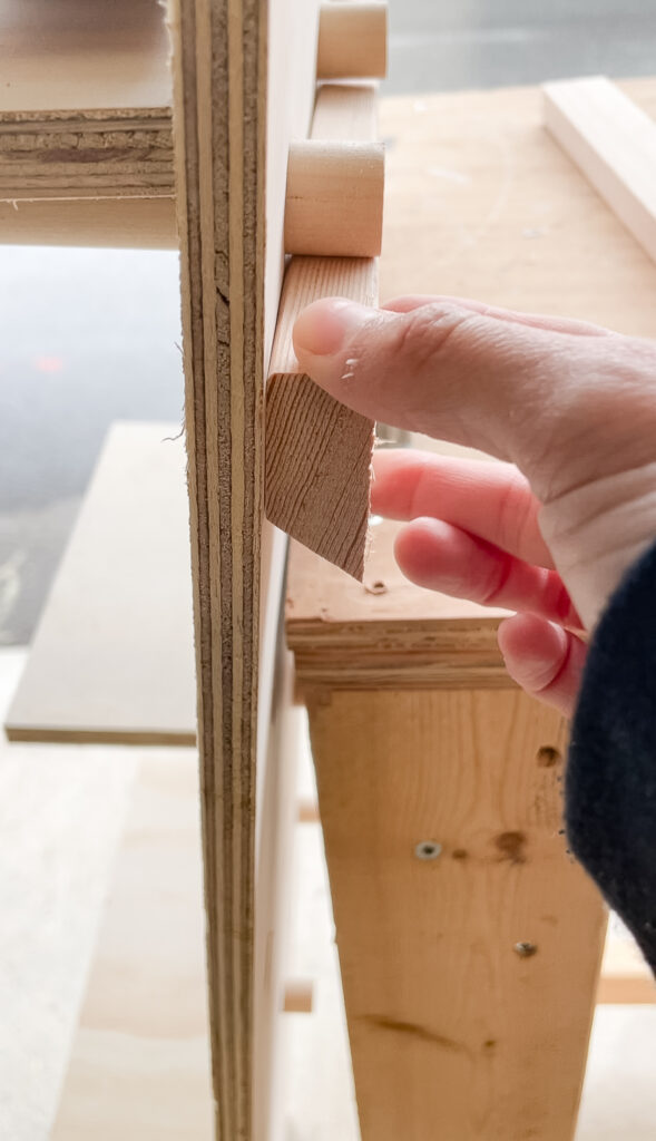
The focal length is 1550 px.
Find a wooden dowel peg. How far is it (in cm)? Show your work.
Pixel: (334, 198)
Opposite edges: (331, 255), (338, 142)
Size in pixels = √((338 − 331)² + (255 − 142)²) = 113 px
Actual size ≈ 2.7 cm
Distance from the camera = focal length × actual size / size in pixels = 1550 × 2.7 / 113 = 37.0 cm
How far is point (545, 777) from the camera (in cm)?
47.9
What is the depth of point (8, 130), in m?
0.329
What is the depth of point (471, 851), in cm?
49.6
